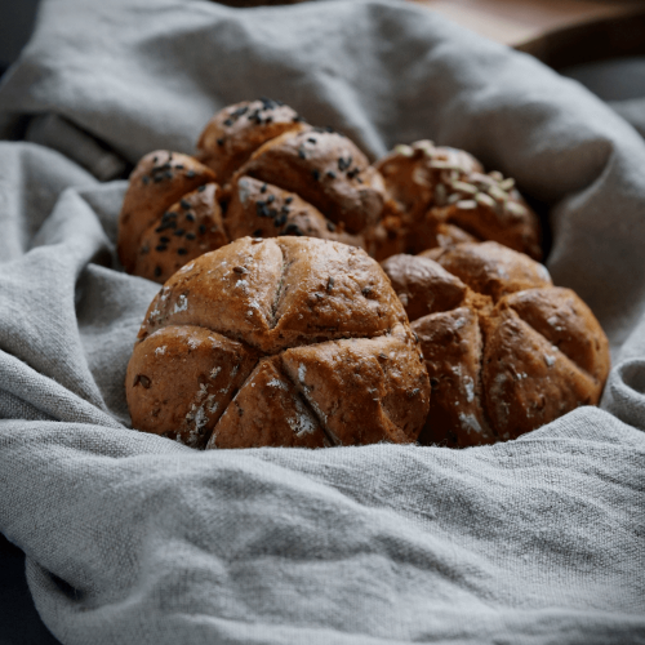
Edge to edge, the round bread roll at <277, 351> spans 9.4 centimeters.
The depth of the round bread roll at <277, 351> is 34.8 centimeters.
